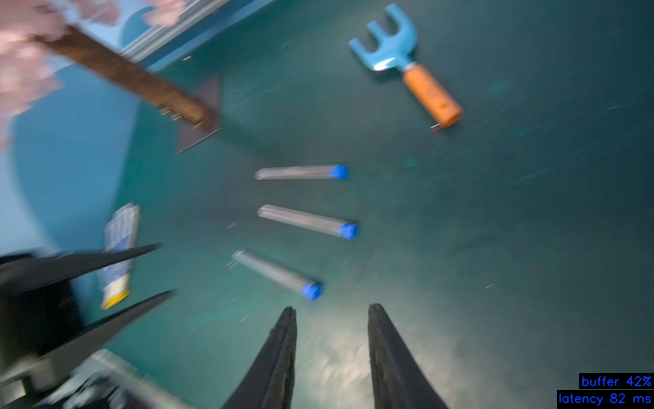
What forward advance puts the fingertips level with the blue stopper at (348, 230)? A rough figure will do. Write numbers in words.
seven inches

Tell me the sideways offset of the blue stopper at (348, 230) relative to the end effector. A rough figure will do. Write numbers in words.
right: one inch

